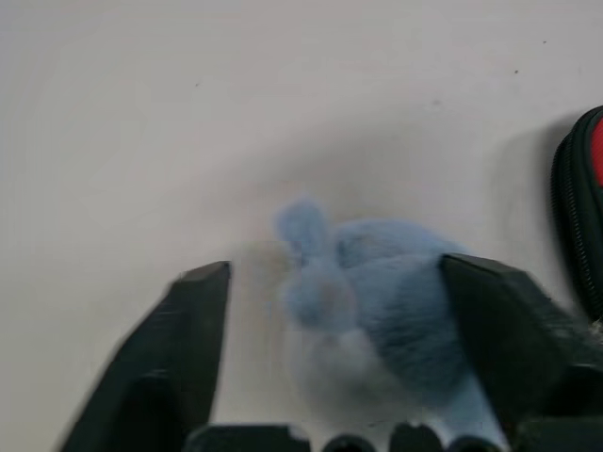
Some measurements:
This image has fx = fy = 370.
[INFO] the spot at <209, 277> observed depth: 8.6 cm
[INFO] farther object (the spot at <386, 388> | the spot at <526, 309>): The spot at <386, 388>
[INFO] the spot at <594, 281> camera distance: 14.1 cm
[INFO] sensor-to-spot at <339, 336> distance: 9.9 cm
